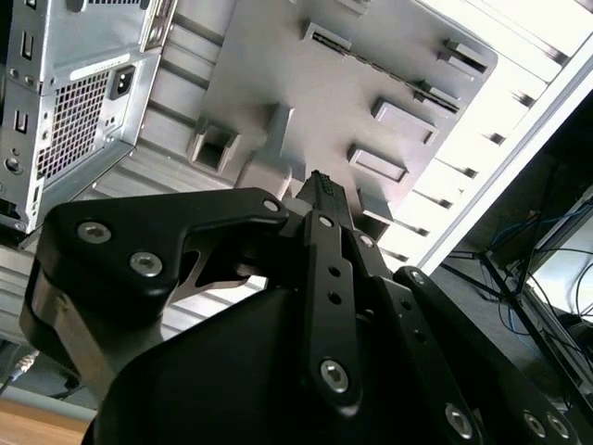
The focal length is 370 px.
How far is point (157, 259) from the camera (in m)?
0.077
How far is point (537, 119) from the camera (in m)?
0.339
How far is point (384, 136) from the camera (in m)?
0.342
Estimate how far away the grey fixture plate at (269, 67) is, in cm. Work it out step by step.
Physical size ≈ 21.9 cm
Opposite edges: (217, 64), (453, 125)
Size in the image = sqrt((453 - 217)^2 + (125 - 64)^2) = 244 px
Depth = focal length * physical size / size in the image = 370 * 21.9 / 244 = 33.2 cm
